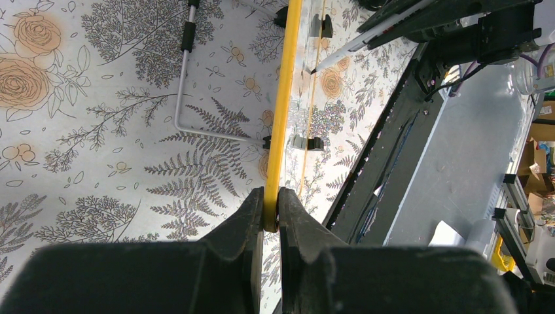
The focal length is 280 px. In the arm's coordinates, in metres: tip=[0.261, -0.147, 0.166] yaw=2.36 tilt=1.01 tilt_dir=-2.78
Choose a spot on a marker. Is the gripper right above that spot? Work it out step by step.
Marker: at (351, 47)
Spot straight below the gripper: (188, 179)
Offset right in the image ≈ 0.100 m
Offset up in the image ≈ 0.115 m
Image right, in the arm's axes = (cos(yaw), sin(yaw)) = (cos(2.36), sin(2.36)) = (-0.710, 0.704)
Image up, in the arm's axes = (-sin(yaw), cos(yaw)) = (-0.704, -0.710)
Move = offset right × image right + offset up × image up = 0.100 × (-0.710, 0.704) + 0.115 × (-0.704, -0.710) = (-0.152, -0.011) m
Goal = tip + move = (0.261, -0.147) + (-0.152, -0.011) = (0.109, -0.158) m
Distance to move = √((-0.152)² + (-0.011)²) = 0.152 m
Lined up (within 0.02 m)? 0.152 ≥ 0.02, so no
